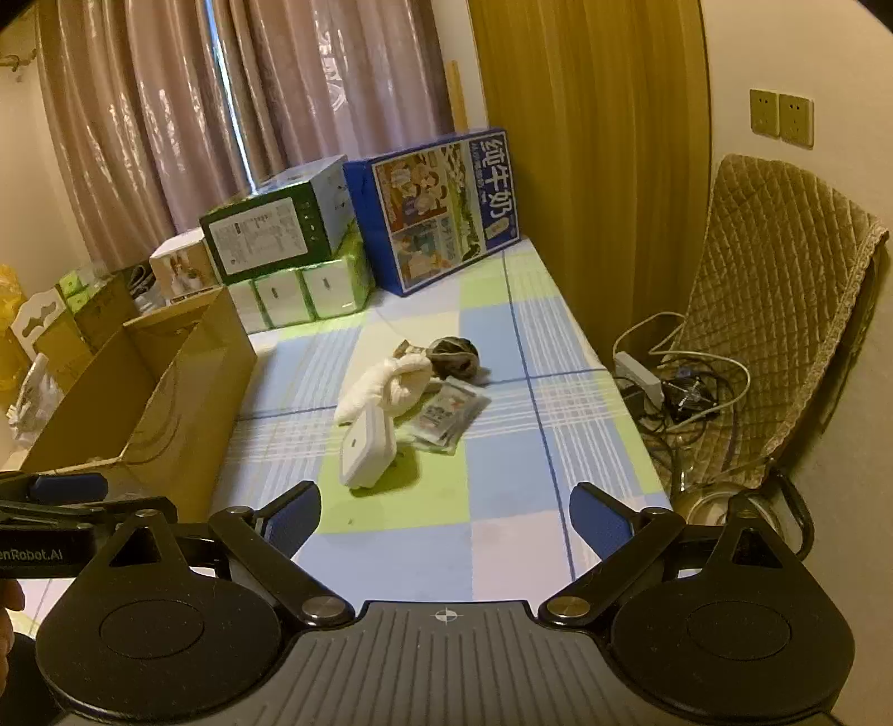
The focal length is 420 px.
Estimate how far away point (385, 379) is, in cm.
41.8
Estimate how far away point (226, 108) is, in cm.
117.6
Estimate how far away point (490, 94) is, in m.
0.63
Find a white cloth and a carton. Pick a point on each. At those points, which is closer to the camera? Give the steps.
White cloth: pixel (395, 384), depth ≈ 42.2 cm
Carton: pixel (150, 412), depth ≈ 31.0 cm
Comparison: 31.0 < 42.2
Closer to the camera: carton
